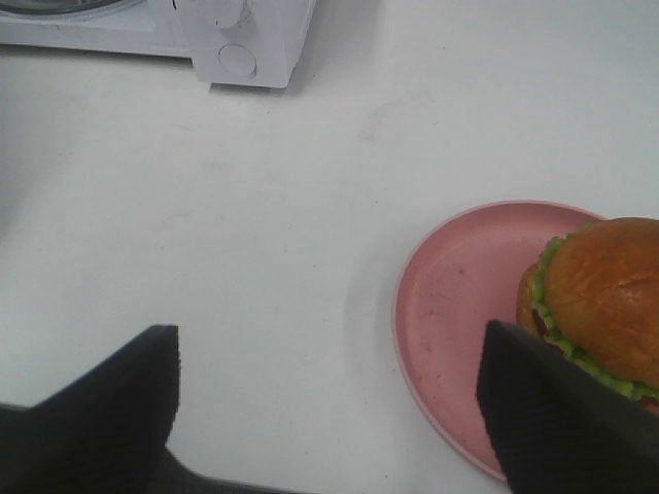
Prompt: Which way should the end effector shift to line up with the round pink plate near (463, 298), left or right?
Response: Right

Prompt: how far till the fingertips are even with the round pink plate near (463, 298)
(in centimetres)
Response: ~23.1 centimetres

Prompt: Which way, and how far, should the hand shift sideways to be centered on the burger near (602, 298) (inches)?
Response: Right 5.7 inches

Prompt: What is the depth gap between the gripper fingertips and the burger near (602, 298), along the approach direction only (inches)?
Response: ~5.2 inches

